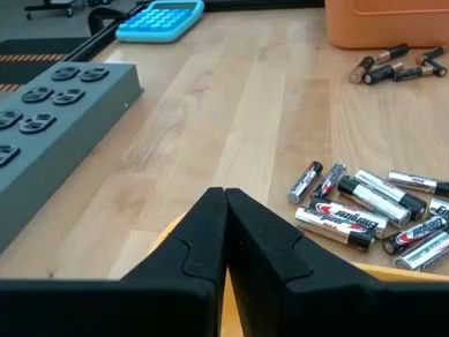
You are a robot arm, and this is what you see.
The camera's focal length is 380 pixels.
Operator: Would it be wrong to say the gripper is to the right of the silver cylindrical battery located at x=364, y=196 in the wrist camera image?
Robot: yes
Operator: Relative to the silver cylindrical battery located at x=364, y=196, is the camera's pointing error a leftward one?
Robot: yes
